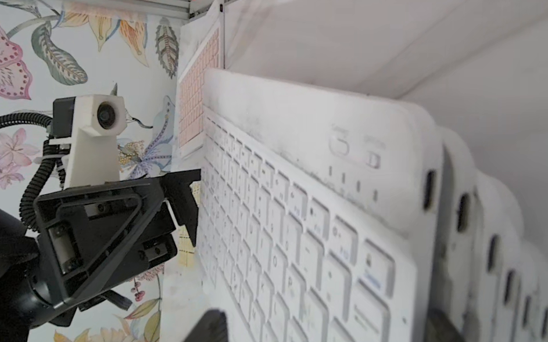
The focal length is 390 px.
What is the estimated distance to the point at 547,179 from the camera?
10.4 cm

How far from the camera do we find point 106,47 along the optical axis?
27.72 inches

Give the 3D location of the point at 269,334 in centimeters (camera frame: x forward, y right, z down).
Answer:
(17.8, 0.0, 6.4)

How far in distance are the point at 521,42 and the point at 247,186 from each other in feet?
0.451

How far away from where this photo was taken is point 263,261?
184 millimetres

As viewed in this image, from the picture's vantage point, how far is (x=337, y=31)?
208 millimetres

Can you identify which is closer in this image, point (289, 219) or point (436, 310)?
point (436, 310)

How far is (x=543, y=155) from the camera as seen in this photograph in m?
0.105

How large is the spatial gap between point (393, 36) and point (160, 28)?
25.55 inches

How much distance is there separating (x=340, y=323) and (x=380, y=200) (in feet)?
0.139

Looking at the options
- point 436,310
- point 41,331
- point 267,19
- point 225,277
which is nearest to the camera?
point 436,310

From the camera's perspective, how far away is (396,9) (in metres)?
0.161

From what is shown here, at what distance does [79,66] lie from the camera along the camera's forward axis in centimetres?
69.8

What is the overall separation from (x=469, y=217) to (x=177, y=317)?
1.954 ft

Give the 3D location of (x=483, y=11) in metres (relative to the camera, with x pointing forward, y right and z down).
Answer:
(0.120, 0.072, -0.050)

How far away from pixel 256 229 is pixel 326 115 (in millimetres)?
85

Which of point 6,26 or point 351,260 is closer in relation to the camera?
point 351,260

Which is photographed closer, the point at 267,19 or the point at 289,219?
the point at 289,219

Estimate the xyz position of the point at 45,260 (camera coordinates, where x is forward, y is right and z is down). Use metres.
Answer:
(0.258, -0.132, 0.047)

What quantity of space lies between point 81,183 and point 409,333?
0.936 ft

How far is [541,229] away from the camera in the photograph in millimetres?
107

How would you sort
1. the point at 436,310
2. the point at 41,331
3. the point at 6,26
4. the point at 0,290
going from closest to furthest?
the point at 436,310 < the point at 0,290 < the point at 6,26 < the point at 41,331

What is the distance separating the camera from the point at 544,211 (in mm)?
106
